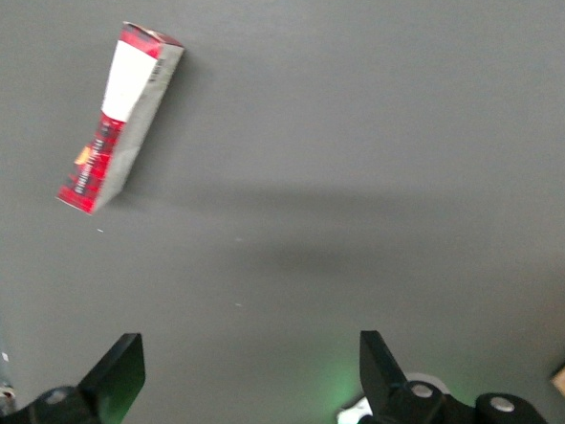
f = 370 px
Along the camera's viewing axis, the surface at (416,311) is 23.3 inches out.
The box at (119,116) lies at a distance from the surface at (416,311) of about 20.0 inches.
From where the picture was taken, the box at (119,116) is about 15.2 inches away.
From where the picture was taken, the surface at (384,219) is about 21.2 inches away.
